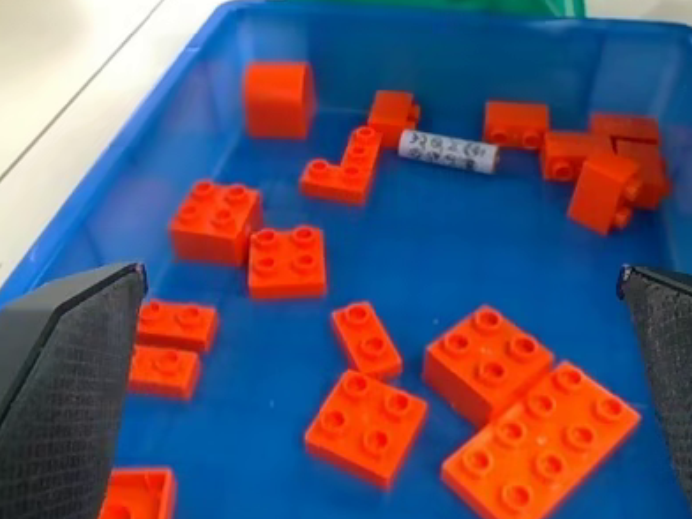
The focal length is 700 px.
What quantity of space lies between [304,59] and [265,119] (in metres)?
0.04

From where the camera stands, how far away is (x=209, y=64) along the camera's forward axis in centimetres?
31.5

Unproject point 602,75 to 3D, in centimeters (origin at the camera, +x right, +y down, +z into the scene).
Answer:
(12.0, -8.7, 32.7)

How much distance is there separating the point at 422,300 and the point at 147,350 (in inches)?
4.08

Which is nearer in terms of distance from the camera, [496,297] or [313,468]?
[313,468]

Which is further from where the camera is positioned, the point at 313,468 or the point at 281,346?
the point at 281,346

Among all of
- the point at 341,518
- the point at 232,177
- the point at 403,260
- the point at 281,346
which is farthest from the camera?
the point at 232,177

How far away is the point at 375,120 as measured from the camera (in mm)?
334

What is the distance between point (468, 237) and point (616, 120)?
102 millimetres

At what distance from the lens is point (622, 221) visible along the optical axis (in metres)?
0.29

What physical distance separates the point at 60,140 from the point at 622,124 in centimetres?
28.1

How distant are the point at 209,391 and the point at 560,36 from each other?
0.22 metres

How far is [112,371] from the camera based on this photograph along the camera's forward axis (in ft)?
0.29

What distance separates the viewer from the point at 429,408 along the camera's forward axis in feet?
0.77

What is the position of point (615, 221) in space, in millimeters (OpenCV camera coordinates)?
(110, -16, 290)

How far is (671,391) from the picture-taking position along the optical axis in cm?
9.1

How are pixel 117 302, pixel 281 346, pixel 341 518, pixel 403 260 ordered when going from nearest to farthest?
pixel 117 302
pixel 341 518
pixel 281 346
pixel 403 260

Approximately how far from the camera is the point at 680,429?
0.09 m

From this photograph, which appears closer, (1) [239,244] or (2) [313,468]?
(2) [313,468]

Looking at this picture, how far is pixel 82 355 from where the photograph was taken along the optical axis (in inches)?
3.06

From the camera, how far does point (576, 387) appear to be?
225 mm

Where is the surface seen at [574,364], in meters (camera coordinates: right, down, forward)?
(0.079, 0.037, 0.246)
